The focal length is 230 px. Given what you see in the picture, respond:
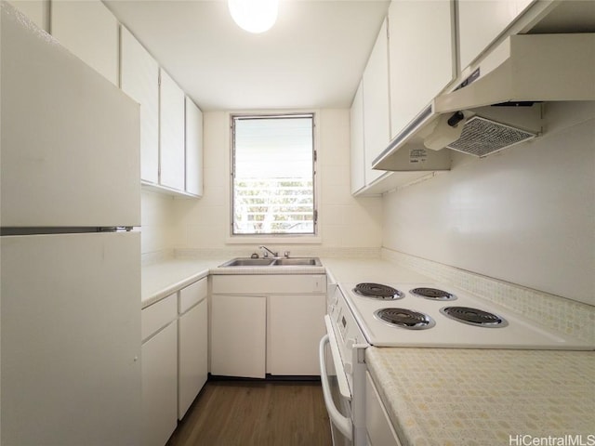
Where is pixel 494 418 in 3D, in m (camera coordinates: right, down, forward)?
(0.33, 0.33, 0.38)

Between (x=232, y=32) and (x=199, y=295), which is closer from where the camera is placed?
(x=232, y=32)

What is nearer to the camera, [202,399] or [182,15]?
[182,15]

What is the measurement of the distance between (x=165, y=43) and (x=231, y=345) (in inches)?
84.6

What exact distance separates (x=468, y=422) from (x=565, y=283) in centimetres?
64

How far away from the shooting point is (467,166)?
1.13m

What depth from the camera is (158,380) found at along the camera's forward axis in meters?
1.16

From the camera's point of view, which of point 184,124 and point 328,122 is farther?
point 328,122

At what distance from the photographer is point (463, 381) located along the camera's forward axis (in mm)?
482

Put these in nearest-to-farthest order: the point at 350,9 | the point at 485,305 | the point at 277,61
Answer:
1. the point at 485,305
2. the point at 350,9
3. the point at 277,61

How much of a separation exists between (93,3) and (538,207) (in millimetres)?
2092

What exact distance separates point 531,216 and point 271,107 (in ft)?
7.05

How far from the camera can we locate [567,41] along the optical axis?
1.68ft

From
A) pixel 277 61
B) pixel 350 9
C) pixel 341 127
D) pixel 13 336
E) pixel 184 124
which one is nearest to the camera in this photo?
pixel 13 336

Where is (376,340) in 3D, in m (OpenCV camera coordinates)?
(0.22, 0.33, 0.64)

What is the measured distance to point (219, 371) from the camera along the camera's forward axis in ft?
5.85

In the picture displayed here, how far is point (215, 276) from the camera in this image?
71.4 inches

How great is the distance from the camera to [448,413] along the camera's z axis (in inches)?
15.4

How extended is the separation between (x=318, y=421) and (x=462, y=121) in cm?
178

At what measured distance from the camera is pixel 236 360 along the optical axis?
178 centimetres

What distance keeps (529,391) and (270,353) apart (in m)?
1.65

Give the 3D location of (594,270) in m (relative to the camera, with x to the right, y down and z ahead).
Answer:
(0.81, 0.13, 0.63)

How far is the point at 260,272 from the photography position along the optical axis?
182 cm
